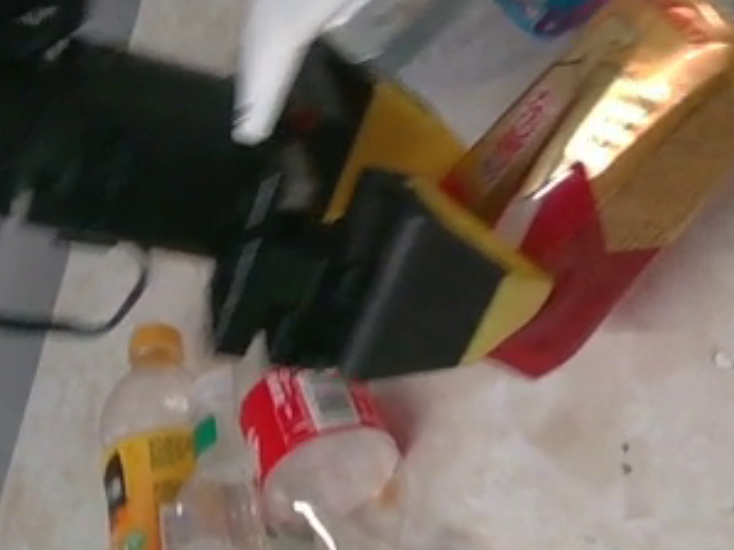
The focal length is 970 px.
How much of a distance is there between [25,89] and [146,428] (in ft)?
1.012

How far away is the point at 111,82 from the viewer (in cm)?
26.2

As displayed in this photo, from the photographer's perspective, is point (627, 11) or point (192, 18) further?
point (192, 18)

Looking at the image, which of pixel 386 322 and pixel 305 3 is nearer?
pixel 305 3

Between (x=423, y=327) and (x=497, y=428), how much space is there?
152 millimetres

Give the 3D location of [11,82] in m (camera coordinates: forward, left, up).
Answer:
(0.252, 0.087, 0.048)

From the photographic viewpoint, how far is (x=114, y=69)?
265 mm

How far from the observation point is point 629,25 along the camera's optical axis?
0.278 meters

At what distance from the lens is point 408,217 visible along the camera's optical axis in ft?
0.839

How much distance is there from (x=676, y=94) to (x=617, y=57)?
2.2cm

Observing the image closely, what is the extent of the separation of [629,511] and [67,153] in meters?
0.228

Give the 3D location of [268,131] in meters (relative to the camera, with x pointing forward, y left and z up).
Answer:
(0.266, 0.026, 0.039)

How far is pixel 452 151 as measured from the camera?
337mm

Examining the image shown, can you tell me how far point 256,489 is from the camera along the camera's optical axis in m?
0.449

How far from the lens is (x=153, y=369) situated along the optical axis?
1.894 feet

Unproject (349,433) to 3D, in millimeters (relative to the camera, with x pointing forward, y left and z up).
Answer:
(422, 6, -68)

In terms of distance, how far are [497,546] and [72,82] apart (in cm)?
24.5

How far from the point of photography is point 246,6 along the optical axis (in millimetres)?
718

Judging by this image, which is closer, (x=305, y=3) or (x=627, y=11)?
(x=305, y=3)

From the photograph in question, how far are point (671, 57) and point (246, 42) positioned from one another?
0.394ft

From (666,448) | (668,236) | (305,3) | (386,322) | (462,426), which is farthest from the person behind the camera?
(462,426)

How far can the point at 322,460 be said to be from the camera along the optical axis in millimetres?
418

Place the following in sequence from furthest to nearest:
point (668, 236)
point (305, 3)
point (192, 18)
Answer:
point (192, 18)
point (668, 236)
point (305, 3)
